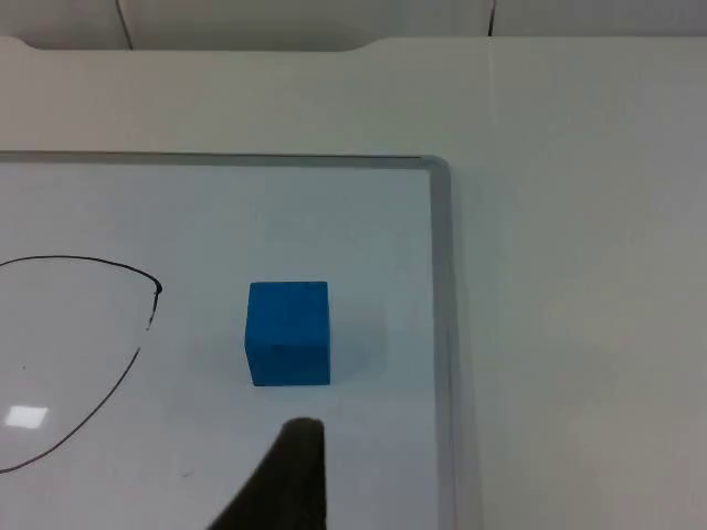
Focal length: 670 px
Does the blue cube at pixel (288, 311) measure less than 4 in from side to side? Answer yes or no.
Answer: yes
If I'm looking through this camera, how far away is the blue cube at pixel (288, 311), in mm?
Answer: 404 mm
